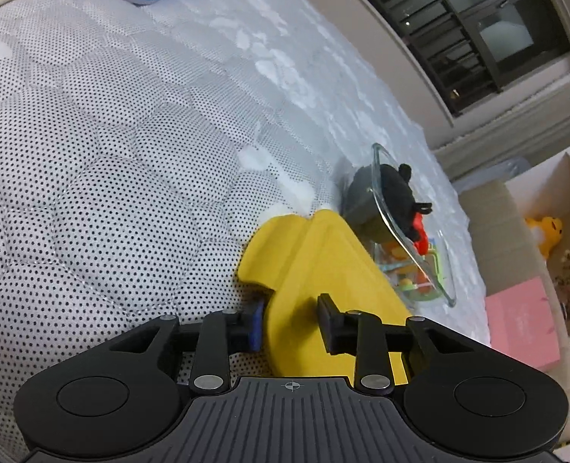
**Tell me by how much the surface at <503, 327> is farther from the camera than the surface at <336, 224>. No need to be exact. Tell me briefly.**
I'd say 549mm.

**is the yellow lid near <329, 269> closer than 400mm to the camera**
Yes.

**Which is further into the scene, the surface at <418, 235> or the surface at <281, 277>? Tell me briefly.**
Looks like the surface at <418, 235>.

